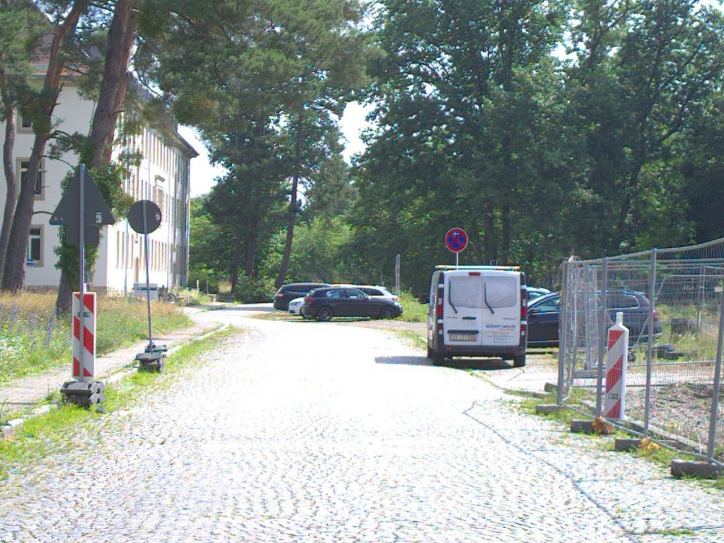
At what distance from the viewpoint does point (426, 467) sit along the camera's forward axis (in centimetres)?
1837

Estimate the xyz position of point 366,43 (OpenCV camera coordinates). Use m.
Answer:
(0.11, -5.97, 58.12)

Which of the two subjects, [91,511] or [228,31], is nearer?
[91,511]

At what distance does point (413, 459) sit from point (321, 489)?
10.3 feet

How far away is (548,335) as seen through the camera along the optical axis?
51.4 m

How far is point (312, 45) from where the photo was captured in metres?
56.6

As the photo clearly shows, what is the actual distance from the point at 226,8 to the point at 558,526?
43403 mm

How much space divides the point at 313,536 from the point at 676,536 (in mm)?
2310

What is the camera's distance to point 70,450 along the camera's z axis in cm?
2037

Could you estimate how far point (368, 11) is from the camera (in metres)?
67.3

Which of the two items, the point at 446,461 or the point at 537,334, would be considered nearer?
the point at 446,461

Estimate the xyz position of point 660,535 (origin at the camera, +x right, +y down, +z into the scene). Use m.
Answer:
(1.84, 1.62, 13.60)

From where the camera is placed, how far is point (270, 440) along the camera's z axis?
71.2ft

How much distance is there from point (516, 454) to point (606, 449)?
6.23ft

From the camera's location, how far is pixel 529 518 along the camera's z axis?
14.4 meters

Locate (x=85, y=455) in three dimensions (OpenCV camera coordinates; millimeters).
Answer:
(-2459, 1626, 19479)

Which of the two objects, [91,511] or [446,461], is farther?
[446,461]

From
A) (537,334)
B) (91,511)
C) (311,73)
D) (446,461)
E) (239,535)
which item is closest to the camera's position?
(239,535)

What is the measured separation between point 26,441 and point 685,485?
6.84 metres

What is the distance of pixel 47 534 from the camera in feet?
43.1

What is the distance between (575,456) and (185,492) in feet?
18.8

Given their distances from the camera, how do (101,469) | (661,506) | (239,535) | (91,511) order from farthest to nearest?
(101,469), (661,506), (91,511), (239,535)

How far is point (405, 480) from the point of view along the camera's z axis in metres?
16.9
